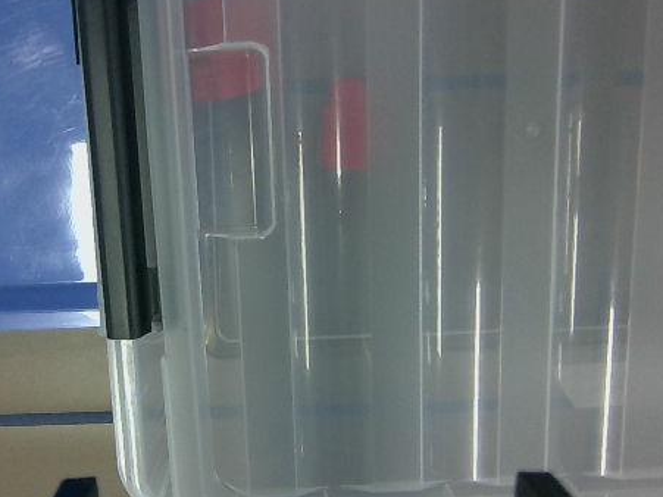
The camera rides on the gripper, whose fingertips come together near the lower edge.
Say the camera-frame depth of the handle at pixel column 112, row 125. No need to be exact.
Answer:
Depth: 290mm.
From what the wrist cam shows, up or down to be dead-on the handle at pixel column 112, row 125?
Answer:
Head up to aim at the handle at pixel column 112, row 125.
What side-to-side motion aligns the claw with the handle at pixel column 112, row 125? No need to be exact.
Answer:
That's 72mm left.
